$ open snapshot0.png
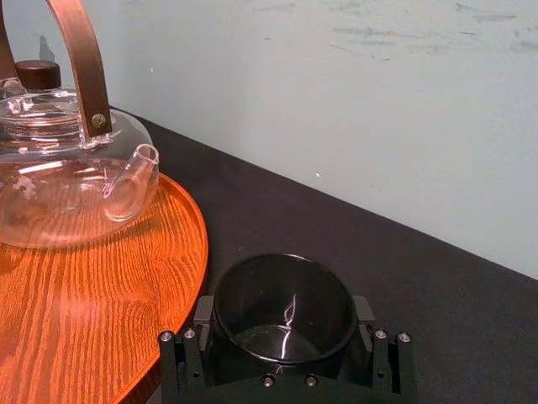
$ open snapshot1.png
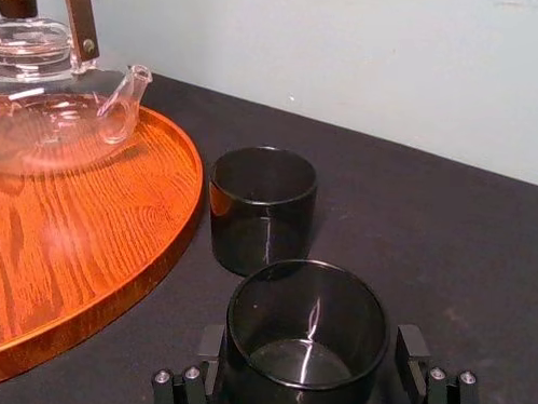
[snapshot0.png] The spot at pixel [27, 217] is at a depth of 23 cm.
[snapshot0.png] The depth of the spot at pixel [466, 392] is 18 cm.
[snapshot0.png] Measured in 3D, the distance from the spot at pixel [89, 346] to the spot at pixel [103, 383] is 3 cm.
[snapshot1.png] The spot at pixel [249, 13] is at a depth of 46 cm.
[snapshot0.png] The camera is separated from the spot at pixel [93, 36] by 21 cm.
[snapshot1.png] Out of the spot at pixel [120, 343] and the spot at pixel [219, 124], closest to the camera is the spot at pixel [120, 343].
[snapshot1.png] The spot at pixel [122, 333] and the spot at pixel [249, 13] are 36 cm apart.
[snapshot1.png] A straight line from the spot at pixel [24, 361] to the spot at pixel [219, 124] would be 29 cm long.
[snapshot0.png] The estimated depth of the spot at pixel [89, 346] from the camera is 19 cm.
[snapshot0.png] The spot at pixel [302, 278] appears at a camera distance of 19 cm.
